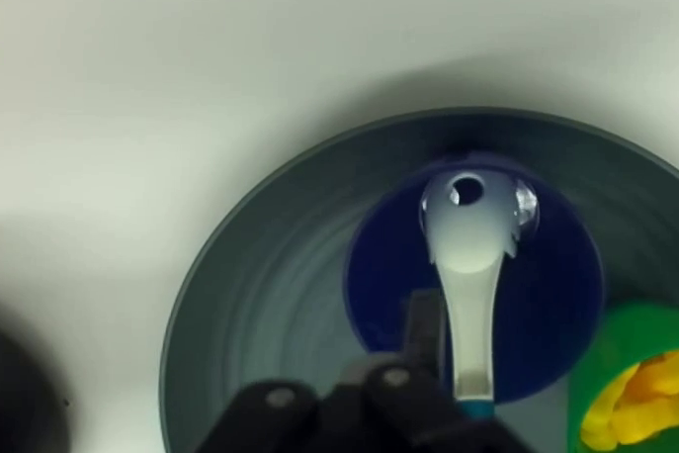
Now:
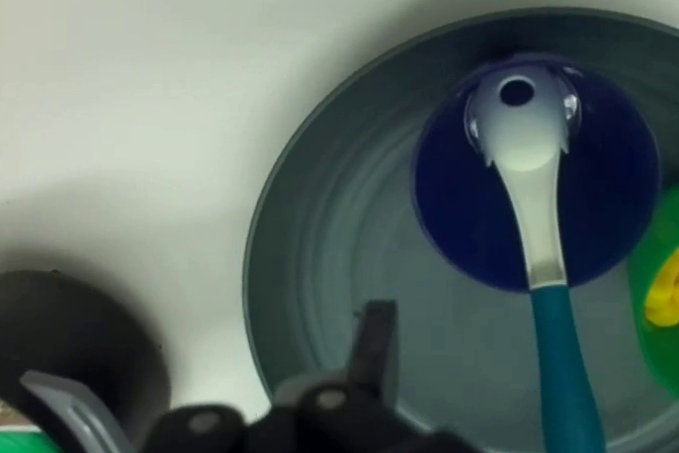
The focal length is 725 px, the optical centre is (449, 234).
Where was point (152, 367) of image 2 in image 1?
[53, 426]
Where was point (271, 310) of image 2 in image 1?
[189, 381]
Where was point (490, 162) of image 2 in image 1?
[432, 259]
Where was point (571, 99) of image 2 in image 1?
[528, 204]
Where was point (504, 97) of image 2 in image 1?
[453, 194]
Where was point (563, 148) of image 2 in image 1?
[509, 254]
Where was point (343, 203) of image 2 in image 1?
[283, 277]
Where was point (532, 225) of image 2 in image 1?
[465, 331]
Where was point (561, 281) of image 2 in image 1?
[488, 396]
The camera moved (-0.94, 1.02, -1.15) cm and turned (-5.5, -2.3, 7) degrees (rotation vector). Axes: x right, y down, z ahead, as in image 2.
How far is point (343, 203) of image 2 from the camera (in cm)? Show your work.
Same point in image 1: (283, 277)
Lens distortion: small
Without the rotation = (283, 277) rotated by (5.5, 2.3, -7) degrees = (316, 225)
Parallax in x = 316 - 343 = -27 px
Pixels from centre = 316 - 449 = -133 px
Depth = (focal length * move right - pixels from centre * move ahead) / parallax = (725 * (-0.94) - (-133) * (-1.15)) / (-27) = (-681.5 - 152.95) / (-27) = -834.45 / (-27) = 30.9 cm
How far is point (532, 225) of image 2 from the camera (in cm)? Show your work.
Same point in image 1: (465, 331)
Lens distortion: small
Without the rotation = (465, 331) rotated by (5.5, 2.3, -7) degrees = (501, 257)
Parallax in y = 257 - 225 = 32 px
Pixels from centre = 257 - 234 = 23 px
Depth = (focal length * move down - pixels from centre * move ahead) / parallax = (725 * 1.02 - 23 * (-1.15)) / 32 = (739.5 - (-26.45)) / 32 = 765.95 / 32 = 23.9 cm
